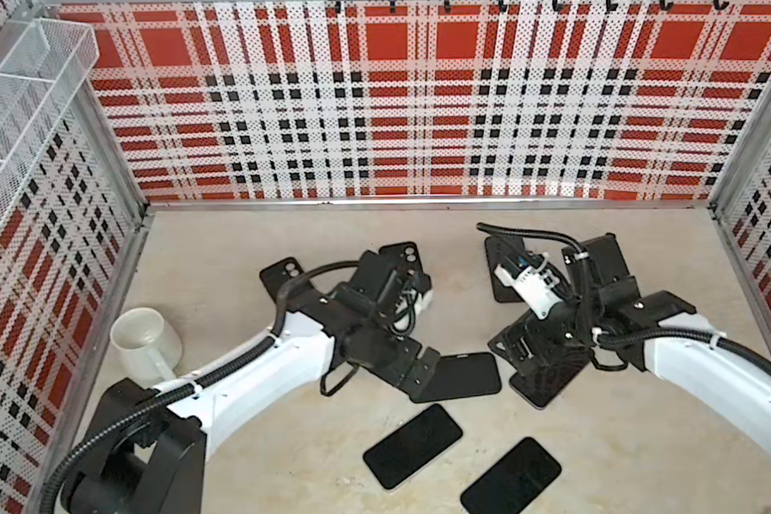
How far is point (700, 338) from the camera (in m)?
0.573
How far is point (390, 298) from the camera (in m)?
0.723
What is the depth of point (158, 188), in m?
1.237
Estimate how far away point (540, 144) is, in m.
1.197
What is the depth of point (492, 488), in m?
0.874
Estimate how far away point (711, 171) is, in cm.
122.0
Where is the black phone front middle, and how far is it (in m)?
(433, 431), 0.930 m
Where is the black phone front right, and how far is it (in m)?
(517, 480), 0.877 m
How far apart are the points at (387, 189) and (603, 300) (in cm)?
67.1
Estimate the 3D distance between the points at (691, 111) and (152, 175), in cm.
103.0
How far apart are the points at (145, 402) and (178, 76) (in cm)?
74.3
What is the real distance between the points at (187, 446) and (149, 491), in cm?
4.4
